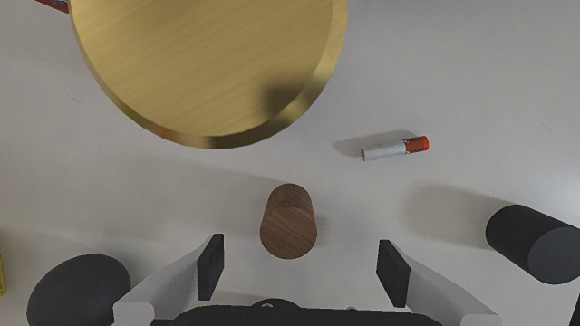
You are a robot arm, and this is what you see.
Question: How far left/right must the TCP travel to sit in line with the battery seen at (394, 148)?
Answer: right: 6.4 cm

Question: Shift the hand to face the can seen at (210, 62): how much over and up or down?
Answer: left: 2.5 cm, then up: 10.8 cm

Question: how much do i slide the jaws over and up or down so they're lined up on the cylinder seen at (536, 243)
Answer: right: 14.5 cm, then up: 1.7 cm

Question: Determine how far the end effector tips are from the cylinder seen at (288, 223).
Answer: 4.4 cm

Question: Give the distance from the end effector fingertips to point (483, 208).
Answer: 14.2 cm

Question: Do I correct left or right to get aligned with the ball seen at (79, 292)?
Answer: left

